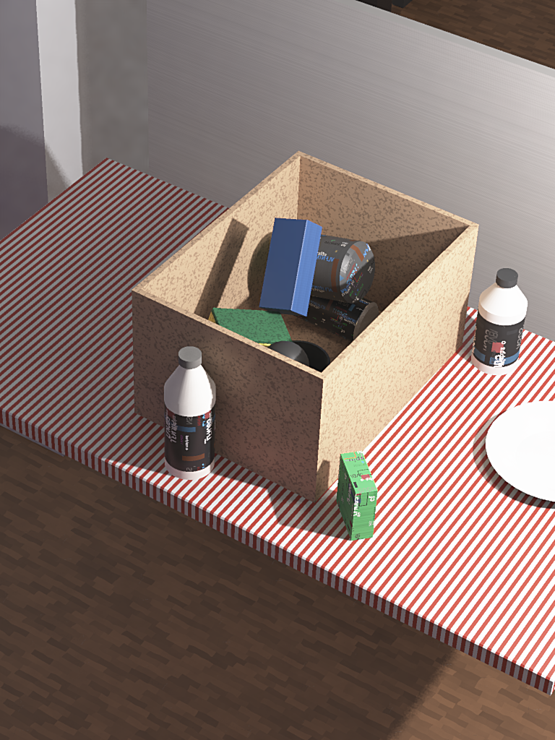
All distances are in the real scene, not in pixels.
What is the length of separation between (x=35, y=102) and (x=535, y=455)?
1.182 meters

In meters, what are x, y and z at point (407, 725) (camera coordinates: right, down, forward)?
(0.232, 0.638, 3.211)

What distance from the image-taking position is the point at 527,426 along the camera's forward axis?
8.187 feet

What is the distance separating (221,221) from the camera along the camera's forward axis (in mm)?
2476

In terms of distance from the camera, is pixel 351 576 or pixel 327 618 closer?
pixel 351 576

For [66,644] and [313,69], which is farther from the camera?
[66,644]

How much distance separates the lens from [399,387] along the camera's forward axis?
8.151ft

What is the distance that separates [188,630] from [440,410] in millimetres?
1017

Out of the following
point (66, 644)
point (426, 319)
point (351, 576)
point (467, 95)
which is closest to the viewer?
point (351, 576)

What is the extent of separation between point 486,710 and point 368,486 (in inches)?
43.24

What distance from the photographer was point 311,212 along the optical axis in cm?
265.2

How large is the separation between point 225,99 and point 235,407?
748 mm

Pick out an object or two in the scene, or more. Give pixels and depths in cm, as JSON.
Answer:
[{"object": "box", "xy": [290, 266], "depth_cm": 241.9}]

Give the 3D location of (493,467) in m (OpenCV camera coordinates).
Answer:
(0.291, 0.131, 2.414)

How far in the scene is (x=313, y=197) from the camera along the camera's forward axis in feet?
8.639

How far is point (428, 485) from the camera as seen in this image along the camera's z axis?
2.414 m

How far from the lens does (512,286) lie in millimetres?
2507

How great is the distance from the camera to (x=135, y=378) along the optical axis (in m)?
2.457
